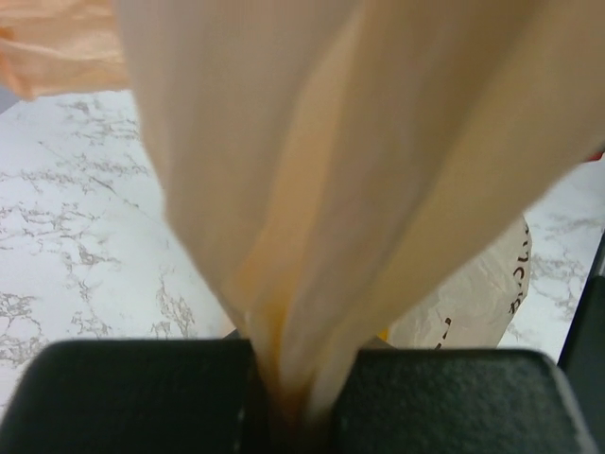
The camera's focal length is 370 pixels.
[request] How far from the camera would you say the point at (1, 177) is (meters)? Leave out the unit.
[reply] 0.441
[request] Need to know how much deeper the point at (136, 131) is than the point at (107, 314). In meters, please. Leave out the unit.
[reply] 0.110
[request] what is distance of the point at (54, 307) to the camera
In meters, please. Leave out the unit.
[reply] 0.360
[request] Can you tell how far the point at (13, 222) is from the camera (meters)? Leave out the unit.
[reply] 0.409
